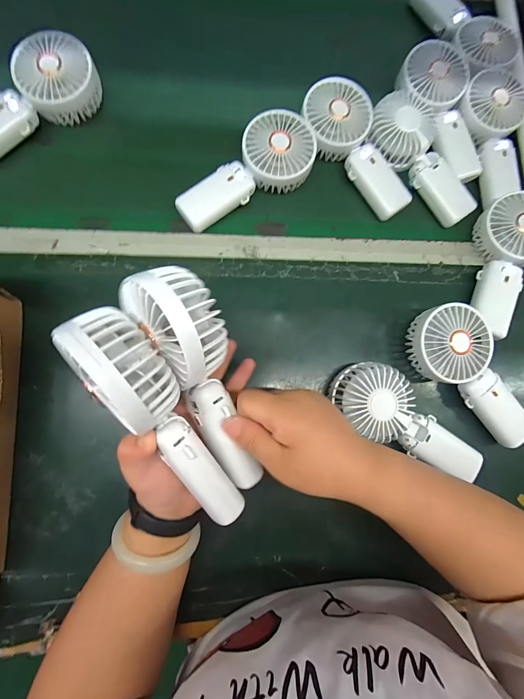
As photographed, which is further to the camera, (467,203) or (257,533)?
(467,203)

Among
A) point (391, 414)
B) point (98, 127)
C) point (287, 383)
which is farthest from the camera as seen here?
point (98, 127)

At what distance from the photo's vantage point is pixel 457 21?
435mm

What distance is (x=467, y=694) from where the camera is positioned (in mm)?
177

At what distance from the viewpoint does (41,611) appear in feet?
1.007

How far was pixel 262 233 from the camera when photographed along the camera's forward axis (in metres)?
0.396

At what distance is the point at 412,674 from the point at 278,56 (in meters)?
0.701

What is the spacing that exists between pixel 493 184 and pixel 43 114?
1.869 ft

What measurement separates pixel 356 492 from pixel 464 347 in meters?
0.218

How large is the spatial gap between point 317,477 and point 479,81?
1.757 ft

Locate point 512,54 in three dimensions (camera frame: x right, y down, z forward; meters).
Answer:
(0.336, -0.395, 0.418)

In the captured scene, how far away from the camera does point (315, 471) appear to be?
0.728 feet

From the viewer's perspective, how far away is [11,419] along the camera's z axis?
0.311 meters

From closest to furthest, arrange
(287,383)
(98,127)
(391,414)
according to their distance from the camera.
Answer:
(391,414), (287,383), (98,127)

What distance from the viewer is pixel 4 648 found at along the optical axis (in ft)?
0.986

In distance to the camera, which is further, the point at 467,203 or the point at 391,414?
the point at 467,203

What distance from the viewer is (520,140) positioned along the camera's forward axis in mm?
423

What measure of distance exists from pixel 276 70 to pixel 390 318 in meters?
0.424

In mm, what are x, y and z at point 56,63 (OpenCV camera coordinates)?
(-231, -322, 351)

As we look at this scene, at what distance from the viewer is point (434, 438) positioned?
34.1cm

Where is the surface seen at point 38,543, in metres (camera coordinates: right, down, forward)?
(-0.224, 0.194, 0.313)

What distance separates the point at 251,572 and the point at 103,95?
1.955 feet

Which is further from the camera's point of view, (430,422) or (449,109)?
(449,109)
